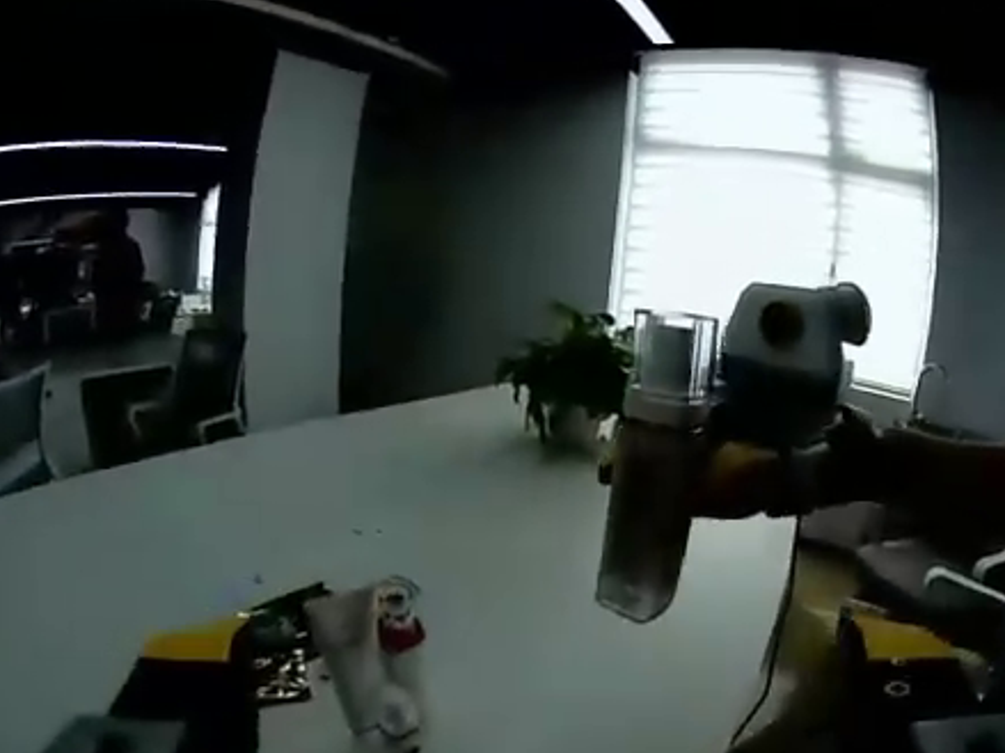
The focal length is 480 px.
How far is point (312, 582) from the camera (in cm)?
57.2
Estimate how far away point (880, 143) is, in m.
1.761
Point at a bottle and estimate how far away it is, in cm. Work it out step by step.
Location: (667, 399)
Edges: (615, 461), (699, 472)
Apparent span = √((699 - 615)² + (472 - 461)²) = 85 px
Real span ≈ 3.2 cm
Distance = focal length × real span / apparent span = 480 × 3.2 / 85 = 18.1 cm
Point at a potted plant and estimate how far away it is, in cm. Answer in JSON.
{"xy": [571, 374], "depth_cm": 115.3}
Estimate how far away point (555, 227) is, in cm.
278.9
